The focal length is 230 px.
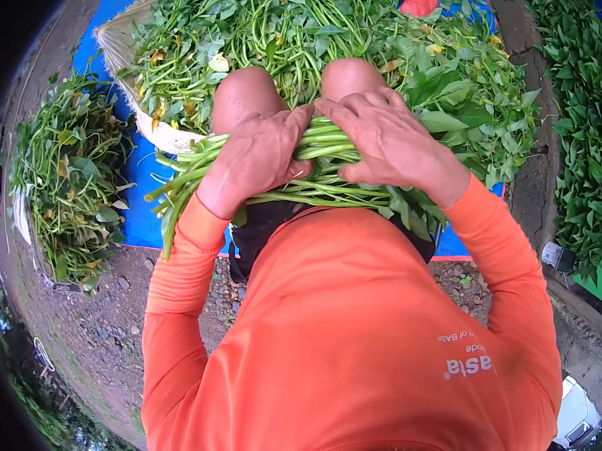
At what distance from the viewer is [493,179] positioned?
58.9cm

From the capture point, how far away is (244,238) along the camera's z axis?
422mm

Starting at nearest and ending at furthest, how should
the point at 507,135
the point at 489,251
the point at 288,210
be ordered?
the point at 489,251 < the point at 288,210 < the point at 507,135

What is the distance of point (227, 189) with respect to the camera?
25.6 cm

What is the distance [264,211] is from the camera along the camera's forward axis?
39.9 cm

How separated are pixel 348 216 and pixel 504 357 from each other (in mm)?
275

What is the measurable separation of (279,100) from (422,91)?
9.42 inches

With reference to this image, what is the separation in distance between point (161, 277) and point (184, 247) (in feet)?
0.17

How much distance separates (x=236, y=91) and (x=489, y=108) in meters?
0.65

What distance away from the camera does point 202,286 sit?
30.1cm

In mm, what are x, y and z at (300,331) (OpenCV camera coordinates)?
(-2, 96, 197)

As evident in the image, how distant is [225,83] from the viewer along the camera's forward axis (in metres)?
0.32

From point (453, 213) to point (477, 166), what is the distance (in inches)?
4.78

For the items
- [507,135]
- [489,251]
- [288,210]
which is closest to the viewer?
[489,251]

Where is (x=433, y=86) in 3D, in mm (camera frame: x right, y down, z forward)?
(171, -194, 234)

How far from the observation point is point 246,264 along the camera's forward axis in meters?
0.42

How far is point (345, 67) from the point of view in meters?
0.32

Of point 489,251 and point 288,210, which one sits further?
point 288,210

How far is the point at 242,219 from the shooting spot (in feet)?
1.29

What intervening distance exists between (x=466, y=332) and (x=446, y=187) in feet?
0.52

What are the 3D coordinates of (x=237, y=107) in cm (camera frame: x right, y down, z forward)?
(-10.7, -18.8, 32.8)

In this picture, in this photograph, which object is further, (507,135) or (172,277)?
(507,135)
